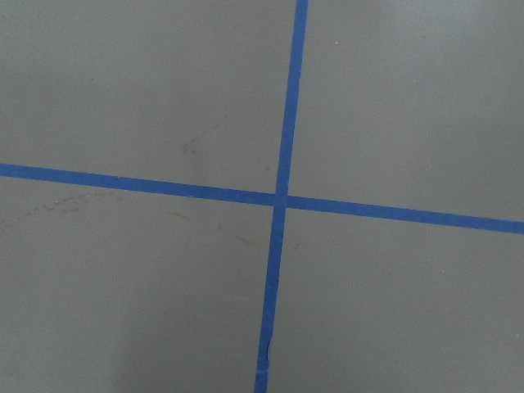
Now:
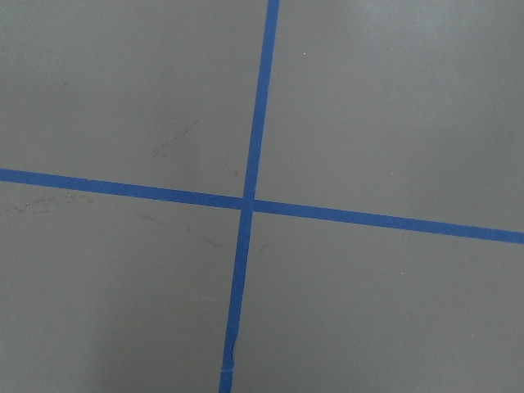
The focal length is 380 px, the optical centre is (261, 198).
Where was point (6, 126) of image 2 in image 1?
[34, 124]
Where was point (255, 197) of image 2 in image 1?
[288, 193]
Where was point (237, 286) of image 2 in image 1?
[270, 285]
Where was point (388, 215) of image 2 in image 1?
[427, 210]
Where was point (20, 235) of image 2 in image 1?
[50, 234]
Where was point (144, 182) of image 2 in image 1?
[174, 178]
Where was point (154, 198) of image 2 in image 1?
[184, 195]
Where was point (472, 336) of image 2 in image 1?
[517, 335]
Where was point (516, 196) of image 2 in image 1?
out of view
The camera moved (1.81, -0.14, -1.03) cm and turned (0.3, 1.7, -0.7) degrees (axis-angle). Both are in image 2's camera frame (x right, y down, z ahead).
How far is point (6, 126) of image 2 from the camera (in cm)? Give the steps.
Match in image 1: (34, 124)
Lens distortion: small
With the camera's turn undone = (34, 124) rotated by (-0.3, -1.7, 0.7) degrees = (20, 122)
Shift in x = 20 - 6 = 14 px
Pixels from centre = 20 - 261 = -241 px
Depth = (focal length * move right - pixels from centre * move ahead) / shift = (380 * 1.81 - (-241) * (-1.03)) / 14 = (687.8 - 248.23) / 14 = 439.57 / 14 = 31.4 cm
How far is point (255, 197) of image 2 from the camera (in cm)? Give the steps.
Match in image 1: (288, 193)
Lens distortion: small
With the camera's turn undone = (288, 193) rotated by (-0.3, -1.7, 0.7) degrees = (277, 195)
Shift in x = 277 - 255 = 22 px
Pixels from centre = 277 - 261 = 16 px
Depth = (focal length * move right - pixels from centre * move ahead) / shift = (380 * 1.81 - 16 * (-1.03)) / 22 = (687.8 - (-16.48)) / 22 = 704.28 / 22 = 32.0 cm
